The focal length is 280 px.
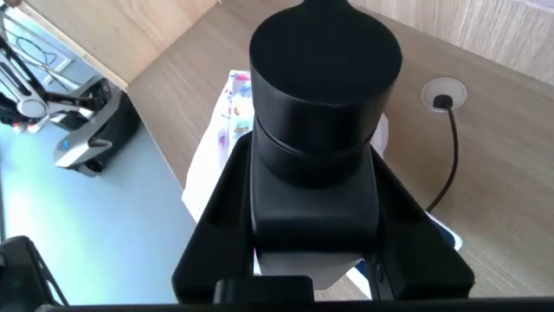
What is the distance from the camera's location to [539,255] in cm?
29.6

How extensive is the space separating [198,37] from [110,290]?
1.397m

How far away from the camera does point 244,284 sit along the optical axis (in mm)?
61

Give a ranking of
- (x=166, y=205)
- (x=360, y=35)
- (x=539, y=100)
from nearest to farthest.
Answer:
(x=360, y=35) < (x=539, y=100) < (x=166, y=205)

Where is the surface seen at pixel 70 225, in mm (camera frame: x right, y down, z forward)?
(-1271, 442, 1733)

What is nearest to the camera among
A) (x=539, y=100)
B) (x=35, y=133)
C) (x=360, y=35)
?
(x=360, y=35)

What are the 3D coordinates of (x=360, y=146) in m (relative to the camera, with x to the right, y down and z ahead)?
(0.022, -0.002, 0.072)

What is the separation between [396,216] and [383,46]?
0.169 ft

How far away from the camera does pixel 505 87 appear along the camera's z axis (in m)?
0.386

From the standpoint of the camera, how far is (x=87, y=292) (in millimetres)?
1476

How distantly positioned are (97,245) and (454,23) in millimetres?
1874

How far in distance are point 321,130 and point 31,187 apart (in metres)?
2.707

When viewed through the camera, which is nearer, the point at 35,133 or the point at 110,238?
the point at 110,238

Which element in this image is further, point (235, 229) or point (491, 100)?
point (491, 100)

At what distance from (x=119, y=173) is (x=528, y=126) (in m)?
1.909

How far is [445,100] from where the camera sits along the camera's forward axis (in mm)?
404

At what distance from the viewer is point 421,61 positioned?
0.449m

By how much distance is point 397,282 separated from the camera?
7.0 cm

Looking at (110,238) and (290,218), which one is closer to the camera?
(290,218)

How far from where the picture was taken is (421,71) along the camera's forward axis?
1.450 feet

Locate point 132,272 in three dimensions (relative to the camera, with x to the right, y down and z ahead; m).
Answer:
(-0.734, 0.604, 1.432)

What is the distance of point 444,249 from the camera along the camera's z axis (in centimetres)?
7.3

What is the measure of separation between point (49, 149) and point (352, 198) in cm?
275.6
